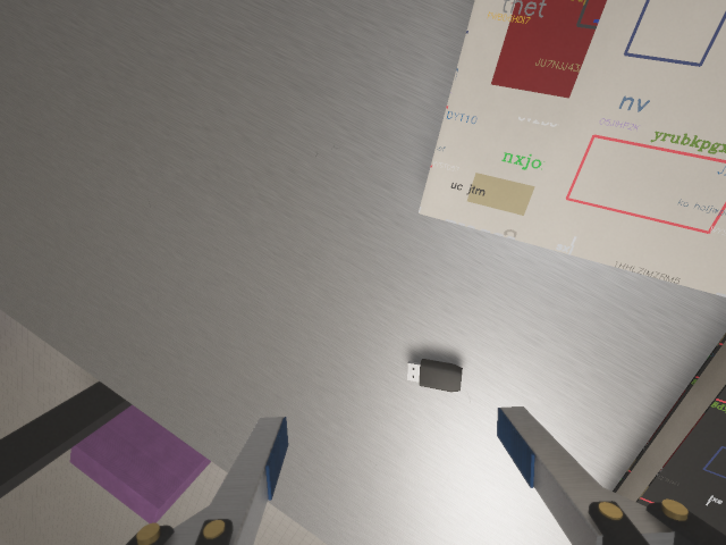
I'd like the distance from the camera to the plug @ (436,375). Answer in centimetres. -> approximately 23.9 centimetres
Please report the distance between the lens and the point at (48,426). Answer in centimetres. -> approximately 93.7 centimetres
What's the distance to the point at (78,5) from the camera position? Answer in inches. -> approximately 9.9 inches
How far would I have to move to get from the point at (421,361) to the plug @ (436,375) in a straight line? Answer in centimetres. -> approximately 1.3 centimetres
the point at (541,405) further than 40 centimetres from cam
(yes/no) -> no
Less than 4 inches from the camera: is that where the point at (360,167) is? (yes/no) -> no
